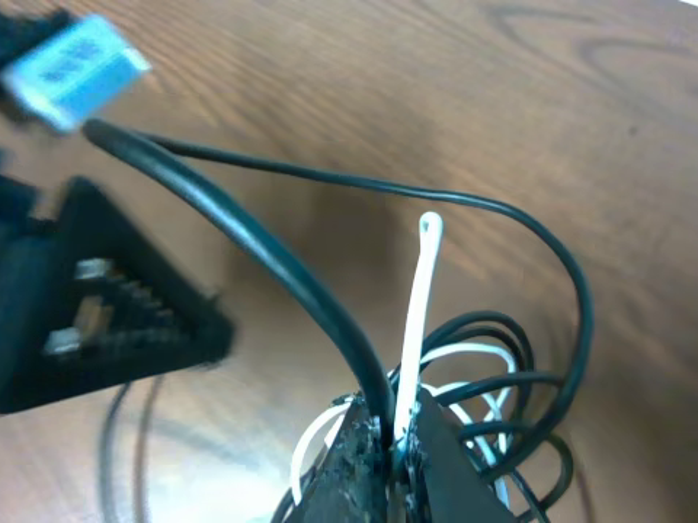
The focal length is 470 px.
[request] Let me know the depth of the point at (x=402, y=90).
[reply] 41.5cm.
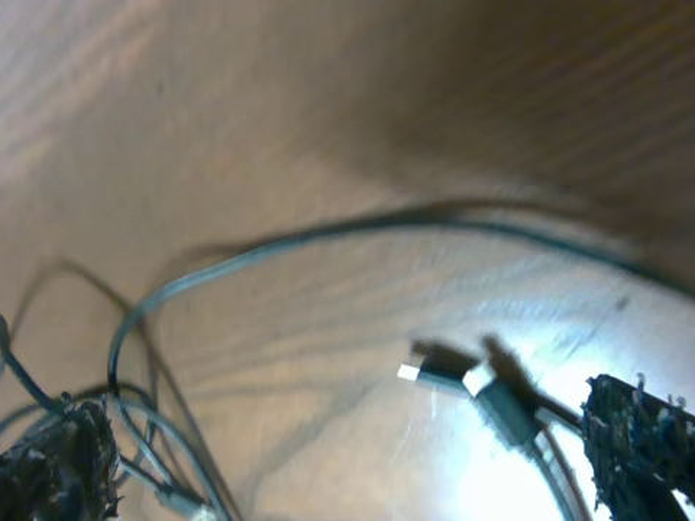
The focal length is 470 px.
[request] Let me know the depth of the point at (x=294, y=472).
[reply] 21.2cm.
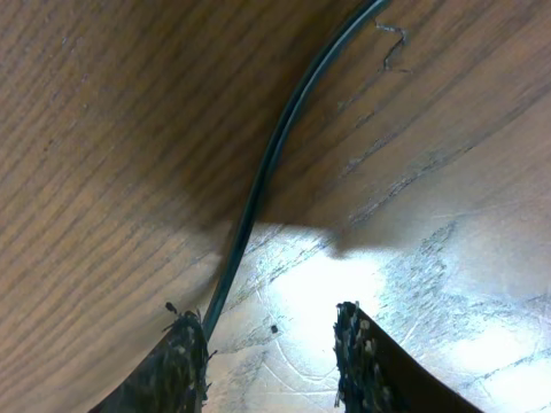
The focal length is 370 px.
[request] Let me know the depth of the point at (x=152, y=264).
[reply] 12.8cm.
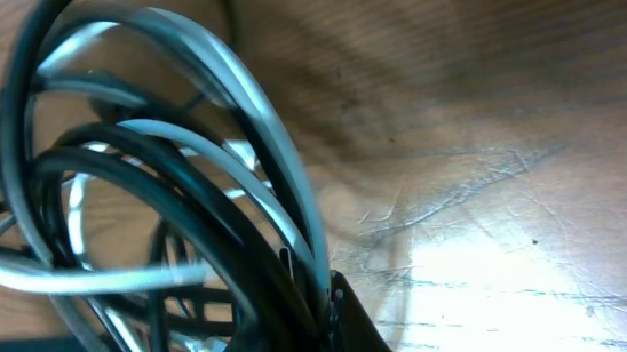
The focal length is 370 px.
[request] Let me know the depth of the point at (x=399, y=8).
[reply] 17.5cm.
